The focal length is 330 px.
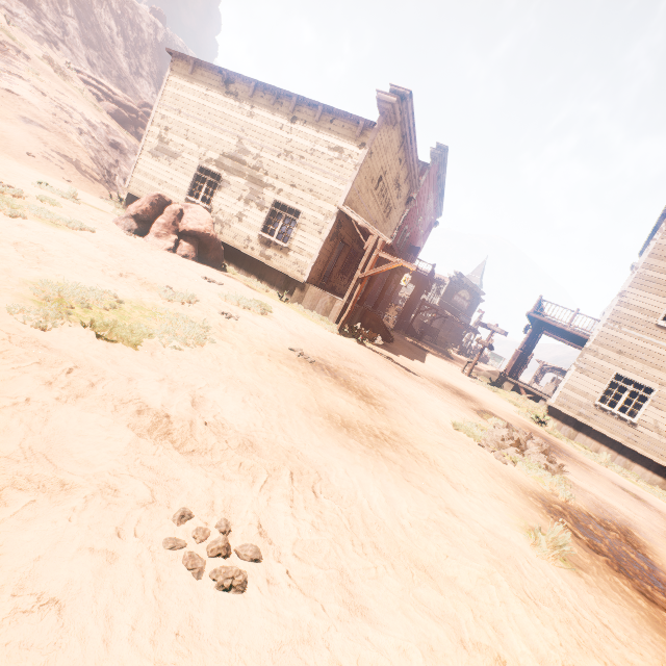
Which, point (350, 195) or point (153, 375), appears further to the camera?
point (350, 195)

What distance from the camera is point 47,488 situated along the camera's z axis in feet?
5.64

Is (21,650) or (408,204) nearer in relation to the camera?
(21,650)

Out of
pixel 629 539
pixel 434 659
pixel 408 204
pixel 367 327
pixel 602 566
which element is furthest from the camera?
pixel 408 204

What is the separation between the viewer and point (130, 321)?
428 centimetres

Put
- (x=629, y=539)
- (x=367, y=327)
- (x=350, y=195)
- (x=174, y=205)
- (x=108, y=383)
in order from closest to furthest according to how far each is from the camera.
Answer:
(x=108, y=383)
(x=629, y=539)
(x=174, y=205)
(x=350, y=195)
(x=367, y=327)

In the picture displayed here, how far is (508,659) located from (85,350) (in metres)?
4.00

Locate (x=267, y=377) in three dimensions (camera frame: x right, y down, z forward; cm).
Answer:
(-91, 62, 466)

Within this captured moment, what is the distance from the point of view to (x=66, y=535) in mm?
1538

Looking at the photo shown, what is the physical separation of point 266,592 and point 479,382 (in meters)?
18.7

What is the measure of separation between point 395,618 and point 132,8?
271 ft

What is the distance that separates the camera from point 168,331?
4.37m

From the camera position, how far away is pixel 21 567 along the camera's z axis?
134 centimetres

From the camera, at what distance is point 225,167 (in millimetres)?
13891

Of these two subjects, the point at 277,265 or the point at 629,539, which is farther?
the point at 277,265

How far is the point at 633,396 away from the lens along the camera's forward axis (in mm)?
23531

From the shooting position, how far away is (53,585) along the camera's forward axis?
1.34 m

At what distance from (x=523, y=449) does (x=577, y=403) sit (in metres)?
10.1

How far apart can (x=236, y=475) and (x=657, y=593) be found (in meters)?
5.22

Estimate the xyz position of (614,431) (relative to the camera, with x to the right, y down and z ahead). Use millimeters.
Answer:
(11306, 3950, 13375)

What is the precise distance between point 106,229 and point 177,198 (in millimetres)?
6023

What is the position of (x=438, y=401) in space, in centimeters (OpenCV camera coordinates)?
(277, 179, 873)

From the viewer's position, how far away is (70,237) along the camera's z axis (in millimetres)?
6762
